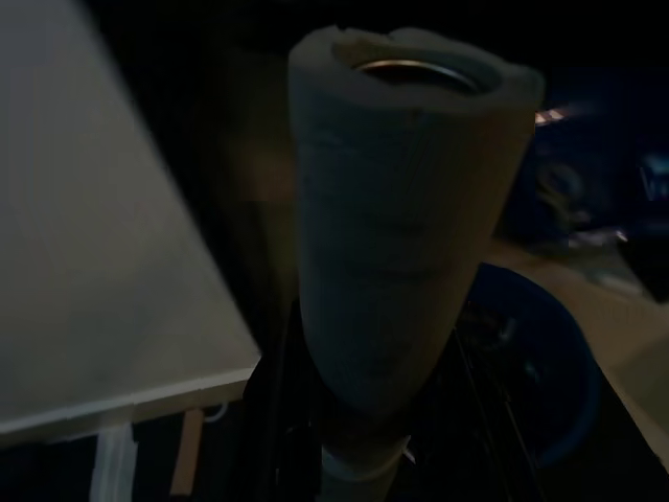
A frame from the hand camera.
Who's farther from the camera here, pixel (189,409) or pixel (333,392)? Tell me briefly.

It's pixel (189,409).

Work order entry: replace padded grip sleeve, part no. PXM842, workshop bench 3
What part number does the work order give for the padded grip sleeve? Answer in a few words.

PXM842

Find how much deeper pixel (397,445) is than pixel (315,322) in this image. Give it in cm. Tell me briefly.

The gap is 2.2 cm.

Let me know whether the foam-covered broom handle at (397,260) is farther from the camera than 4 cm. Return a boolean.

True

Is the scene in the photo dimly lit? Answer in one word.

Yes

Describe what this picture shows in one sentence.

A dim, close-up view shows a pale, padded-looking cylinder with a rough-edged open top, with a dark blue rounded container behind it and a flat grey-white surface on the left.

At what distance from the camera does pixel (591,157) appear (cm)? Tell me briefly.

I'd estimate 91.6 cm.

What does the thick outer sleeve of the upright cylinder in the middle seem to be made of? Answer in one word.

Foam

